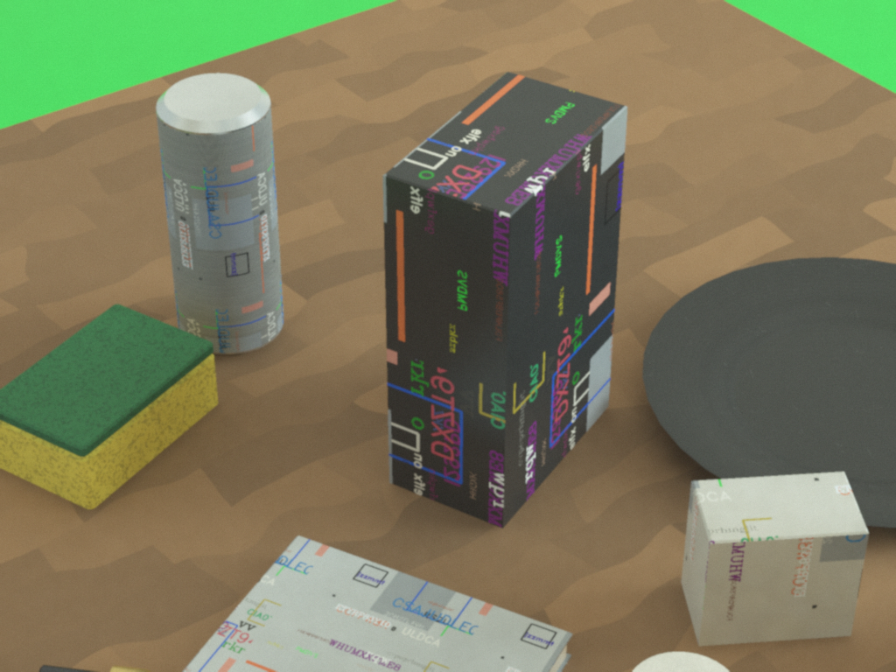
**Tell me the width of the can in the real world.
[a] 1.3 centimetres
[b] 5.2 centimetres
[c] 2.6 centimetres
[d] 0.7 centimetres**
[b] 5.2 centimetres

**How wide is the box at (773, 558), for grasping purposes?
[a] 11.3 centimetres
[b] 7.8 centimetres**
[b] 7.8 centimetres

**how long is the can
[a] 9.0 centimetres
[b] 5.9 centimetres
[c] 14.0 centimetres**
[c] 14.0 centimetres

